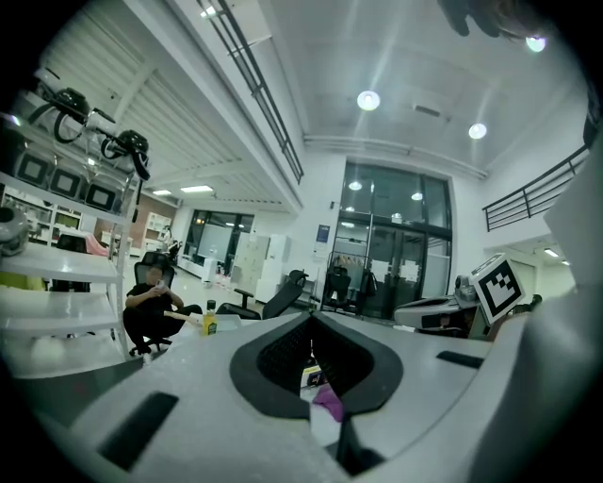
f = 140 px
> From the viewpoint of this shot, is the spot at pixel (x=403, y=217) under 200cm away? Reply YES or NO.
NO
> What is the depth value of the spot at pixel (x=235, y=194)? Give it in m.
3.863m
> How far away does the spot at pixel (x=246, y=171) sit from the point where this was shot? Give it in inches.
86.0in
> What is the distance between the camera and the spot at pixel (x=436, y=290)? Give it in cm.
301.6cm
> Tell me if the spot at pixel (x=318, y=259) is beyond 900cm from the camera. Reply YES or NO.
NO
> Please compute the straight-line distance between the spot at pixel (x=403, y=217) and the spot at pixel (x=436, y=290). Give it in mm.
2246mm
